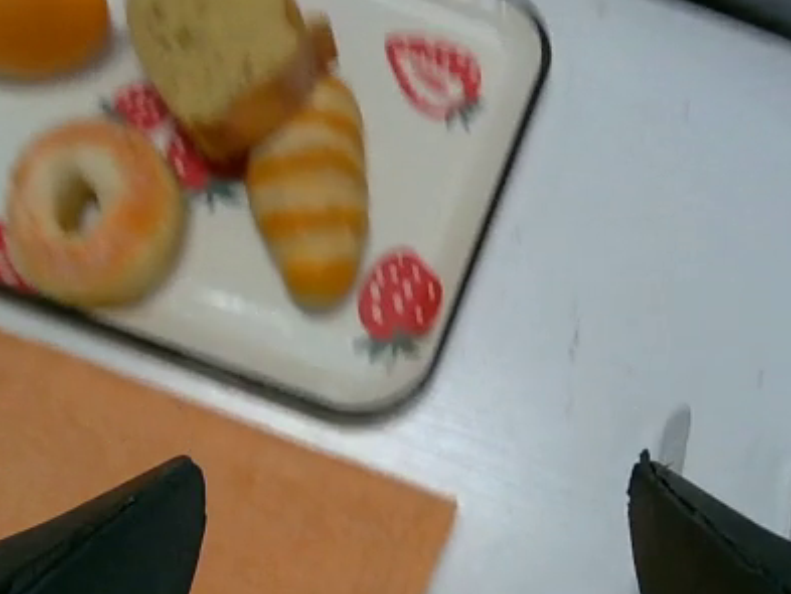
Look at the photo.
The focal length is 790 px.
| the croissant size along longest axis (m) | 0.10 |
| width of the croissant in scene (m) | 0.06 |
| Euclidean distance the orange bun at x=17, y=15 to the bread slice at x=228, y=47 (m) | 0.10 |
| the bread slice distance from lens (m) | 0.40 |
